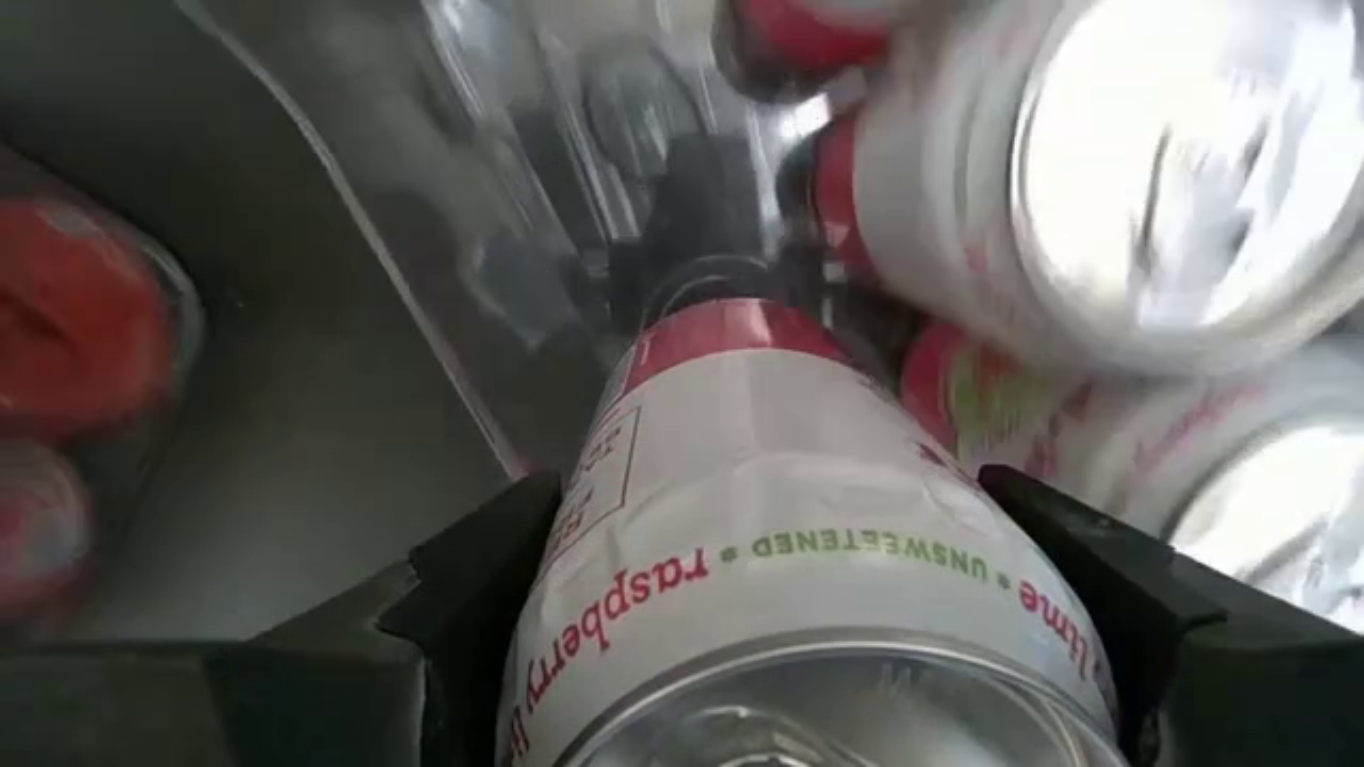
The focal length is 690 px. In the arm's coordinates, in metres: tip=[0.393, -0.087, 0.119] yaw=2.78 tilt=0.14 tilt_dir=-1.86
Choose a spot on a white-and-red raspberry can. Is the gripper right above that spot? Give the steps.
White-and-red raspberry can: at (810, 576)
Where the gripper would land: (756, 503)
Offset right in the image ≈ 0.000 m
Offset up in the image ≈ 0.013 m (as if seen from straight overhead; perspective puts the point's pixel below the landing spot)
Image right, in the arm's axes = (cos(yaw), sin(yaw)) = (cos(2.78), sin(2.78)) = (-0.935, 0.354)
Image up, in the arm's axes = (-sin(yaw), cos(yaw)) = (-0.354, -0.935)
Move = offset right · image right + offset up · image up = 0.000 · (-0.935, 0.354) + 0.013 · (-0.354, -0.935) = (-0.005, -0.012) m
Goal = tip + move = (0.393, -0.087) + (-0.005, -0.012) = (0.388, -0.099) m
Distance to move = √((-0.005)² + (-0.012)²) = 0.013 m
Lined up (within 0.02 m)? 0.013 < 0.02, so yes
